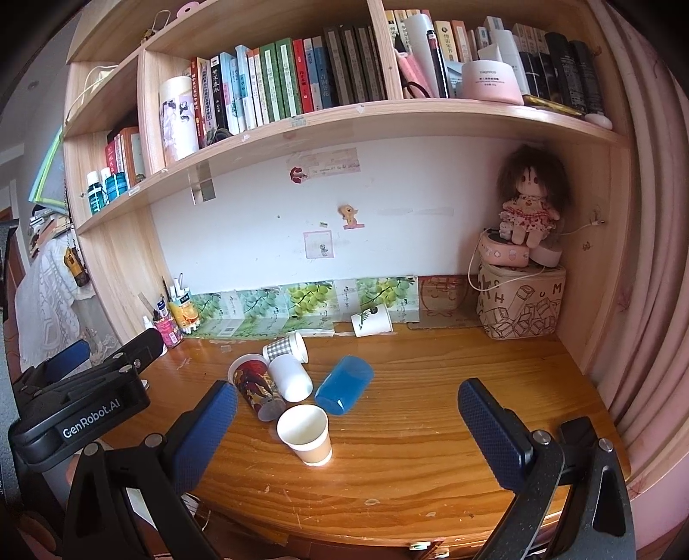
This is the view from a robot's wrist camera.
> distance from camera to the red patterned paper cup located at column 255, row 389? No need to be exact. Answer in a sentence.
As far as I can tell, the red patterned paper cup located at column 255, row 389 is 0.43 m from the camera.
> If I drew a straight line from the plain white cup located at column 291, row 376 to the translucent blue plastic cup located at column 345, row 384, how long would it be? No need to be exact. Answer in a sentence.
The 3D distance between the plain white cup located at column 291, row 376 and the translucent blue plastic cup located at column 345, row 384 comes to 0.10 m.
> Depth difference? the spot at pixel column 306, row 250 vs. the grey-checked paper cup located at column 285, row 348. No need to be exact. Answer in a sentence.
In this image, the spot at pixel column 306, row 250 is behind the grey-checked paper cup located at column 285, row 348 by roughly 0.12 m.
